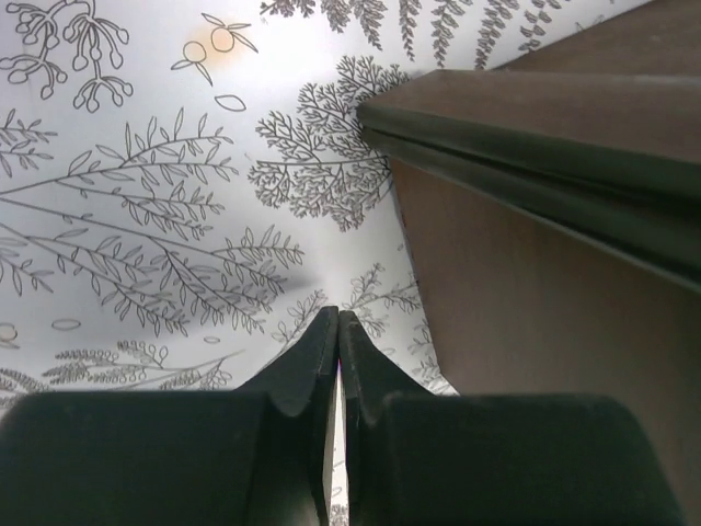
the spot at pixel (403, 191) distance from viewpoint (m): 0.156
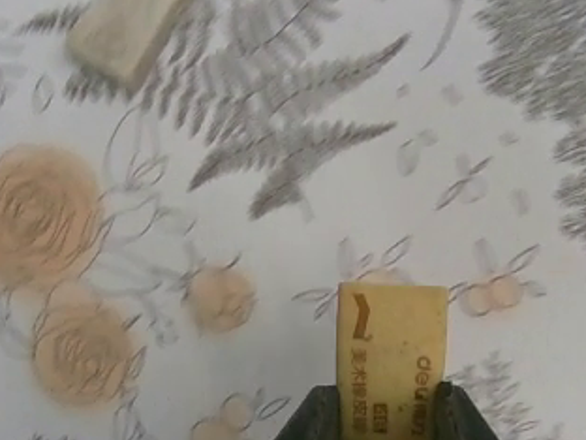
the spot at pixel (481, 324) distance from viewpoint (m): 0.206
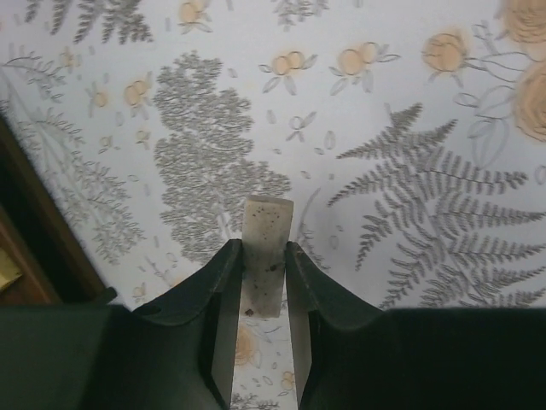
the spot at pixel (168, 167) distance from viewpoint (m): 0.214
